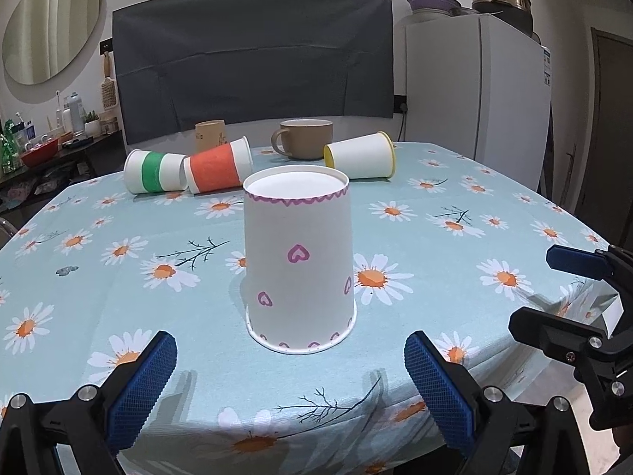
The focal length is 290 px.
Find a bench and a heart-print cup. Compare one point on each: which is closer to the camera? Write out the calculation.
Bench: at (73, 323), depth ≈ 17.4 cm
Heart-print cup: at (299, 267), depth ≈ 13.3 cm
Comparison: 13.3 < 17.4
Answer: heart-print cup
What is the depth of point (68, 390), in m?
0.124
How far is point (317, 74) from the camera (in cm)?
98.1
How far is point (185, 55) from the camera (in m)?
0.839
